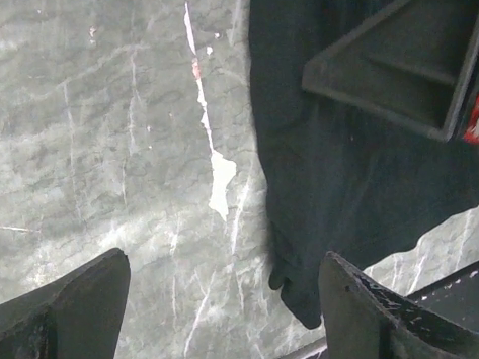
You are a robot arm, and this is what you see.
Need the left-right offset of the black cloth near (368, 182) wrt the fingertips.
Right 0.089 metres.

how far in front of the tool tip is the black cloth near (368, 182), along the approach
Approx. 0.112 metres.

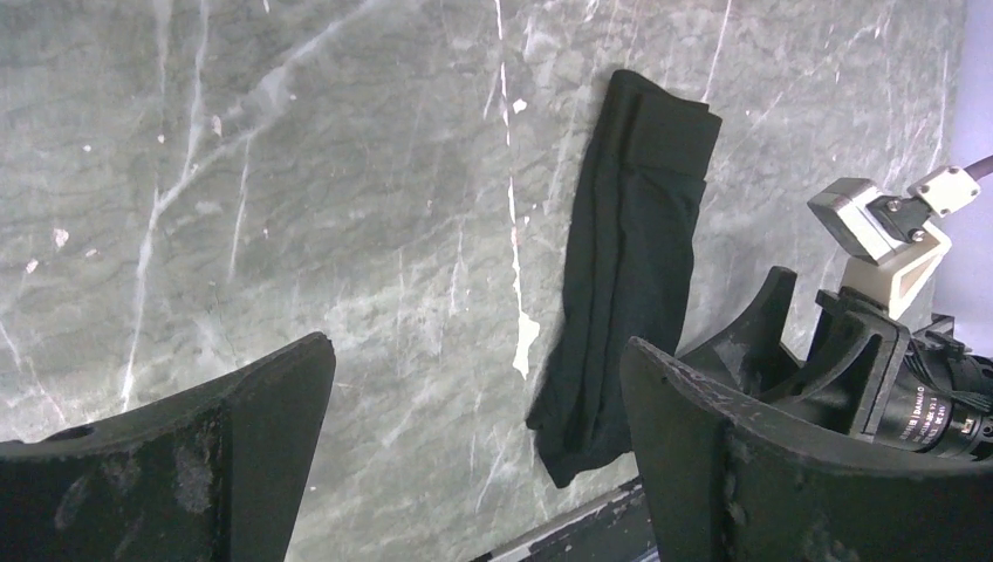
Need the left-right offset of the black cloth near (639, 192) wrt the fingertips.
Right 0.089 metres.

how far in front of the tool tip is the black cloth near (639, 192), along the approach
Approx. 0.146 metres.

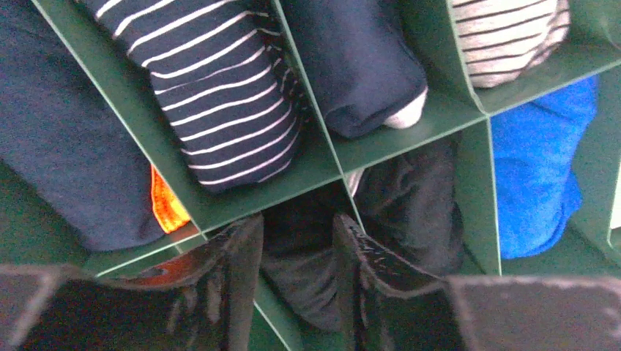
Need the left-right offset of the black cloth near (69, 149) wrt the fingertips.
Left 0.074 metres.

